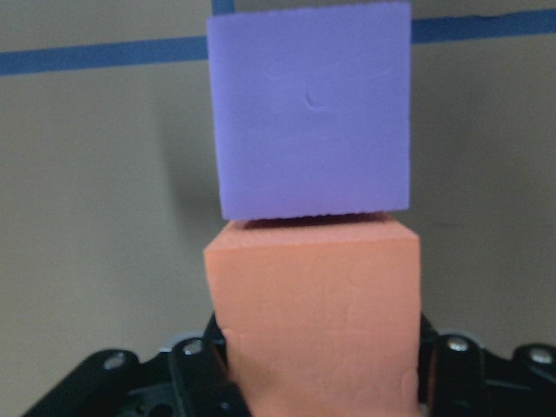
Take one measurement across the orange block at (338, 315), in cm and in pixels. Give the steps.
Actual size ≈ 5.7 cm
Edges: (216, 317), (420, 315)
Size in pixels = sqrt((420 - 216)^2 + (317 - 315)^2) = 204 px
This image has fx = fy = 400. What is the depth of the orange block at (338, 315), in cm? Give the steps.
Distance = focal length * actual size / size in pixels = 400 * 5.7 / 204 = 11.2 cm
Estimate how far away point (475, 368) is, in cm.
9.4
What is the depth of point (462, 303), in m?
0.189
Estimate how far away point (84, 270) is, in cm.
19.2
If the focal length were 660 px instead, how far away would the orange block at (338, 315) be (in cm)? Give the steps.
Distance = focal length * actual size / size in pixels = 660 * 5.7 / 204 = 18.4 cm
